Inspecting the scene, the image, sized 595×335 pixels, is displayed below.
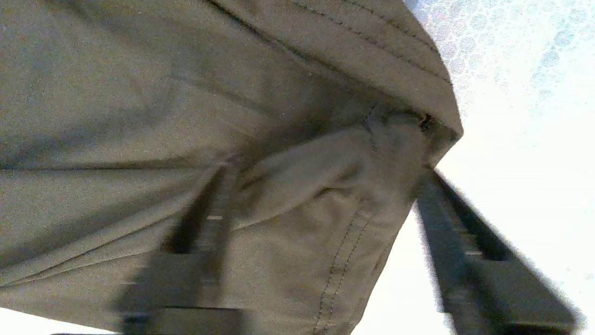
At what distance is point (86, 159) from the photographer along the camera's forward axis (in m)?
0.137

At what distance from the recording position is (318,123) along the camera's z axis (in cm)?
13.2

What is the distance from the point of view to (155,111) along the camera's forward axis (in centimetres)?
12.9

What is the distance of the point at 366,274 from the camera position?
154mm

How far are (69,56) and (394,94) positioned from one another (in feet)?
0.438

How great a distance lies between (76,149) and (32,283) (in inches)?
3.38

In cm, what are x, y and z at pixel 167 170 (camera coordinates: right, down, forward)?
(-6.1, 0.1, 13.9)

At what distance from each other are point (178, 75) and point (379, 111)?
86 mm

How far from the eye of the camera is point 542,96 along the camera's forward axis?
133 mm

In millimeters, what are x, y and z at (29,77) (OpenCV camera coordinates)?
(-112, -38, 124)

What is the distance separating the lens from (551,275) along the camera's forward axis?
17.0 cm

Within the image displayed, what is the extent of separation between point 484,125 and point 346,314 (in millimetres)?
120

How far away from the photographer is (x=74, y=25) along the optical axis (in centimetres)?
11.7

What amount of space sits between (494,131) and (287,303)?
0.443 ft

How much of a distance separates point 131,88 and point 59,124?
38 mm

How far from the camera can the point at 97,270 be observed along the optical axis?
15.9 centimetres

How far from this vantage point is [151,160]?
137 mm

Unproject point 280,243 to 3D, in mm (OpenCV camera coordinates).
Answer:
(-8, 36, 146)
